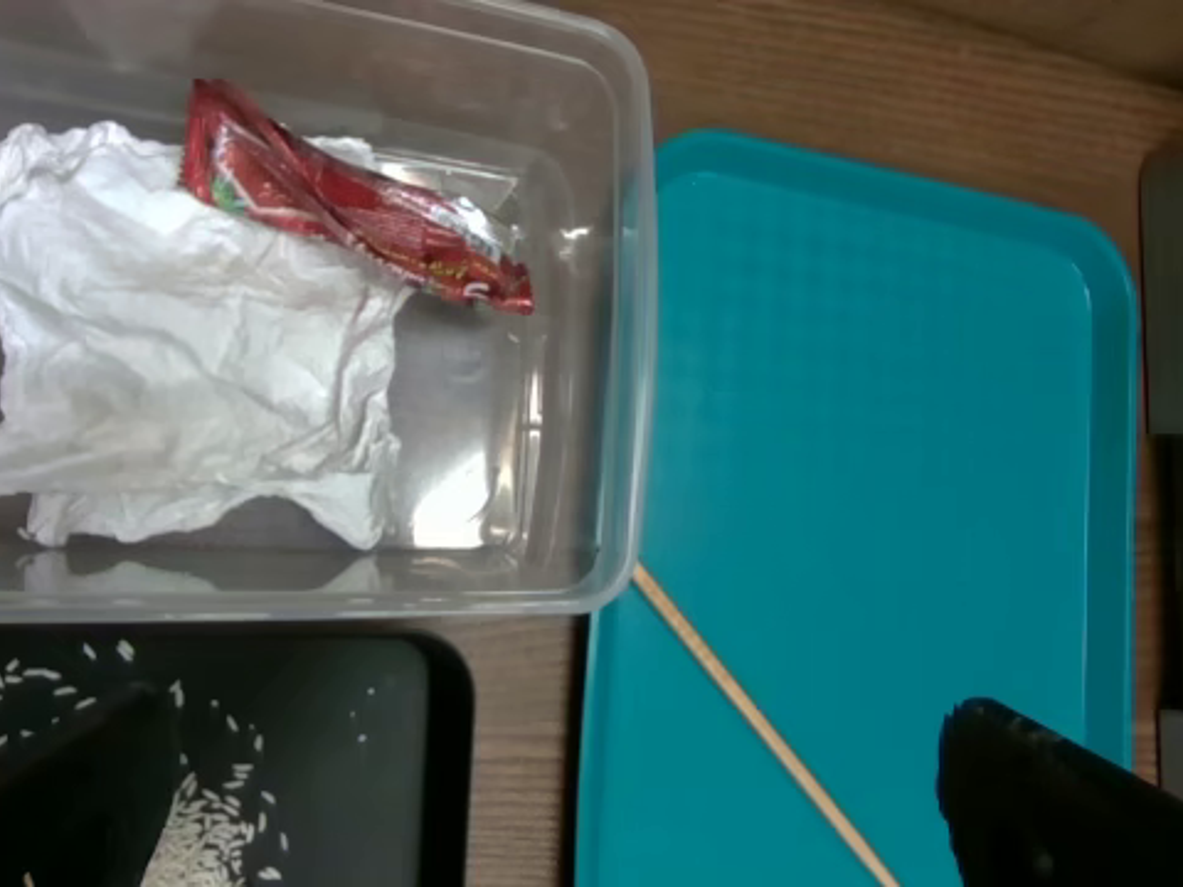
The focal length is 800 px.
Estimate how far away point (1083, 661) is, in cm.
42.5
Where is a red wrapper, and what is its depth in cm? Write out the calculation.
Position in the image: (255, 171)
Endpoints: (188, 128), (530, 298)
Apparent size = √((530 - 188)² + (298 - 128)²) = 382 px
Real size ≈ 13.1 cm
Distance = focal length × real size / apparent size = 800 × 13.1 / 382 = 27.4 cm
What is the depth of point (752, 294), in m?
0.380
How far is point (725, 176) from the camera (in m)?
0.380
